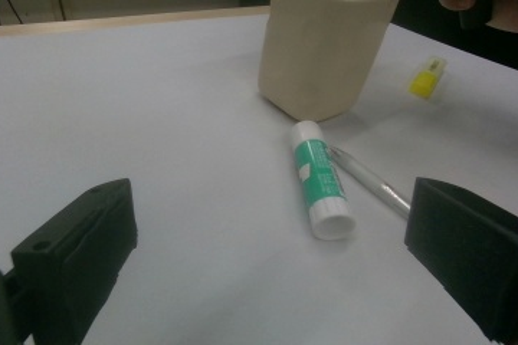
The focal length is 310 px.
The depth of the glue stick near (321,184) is 8 in.
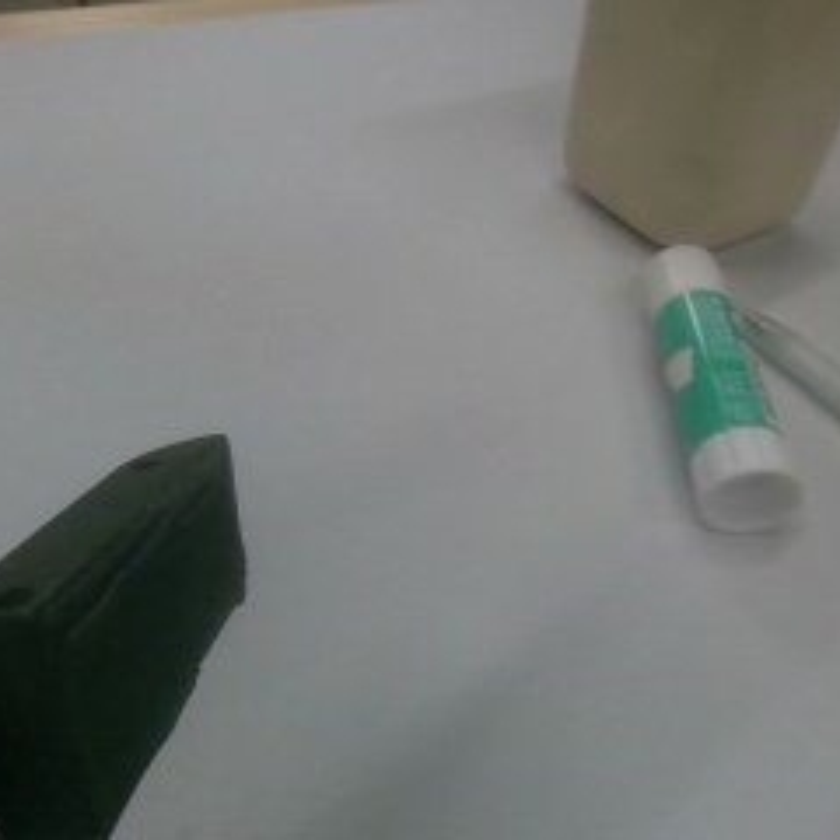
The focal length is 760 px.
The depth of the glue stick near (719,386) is 8 in.
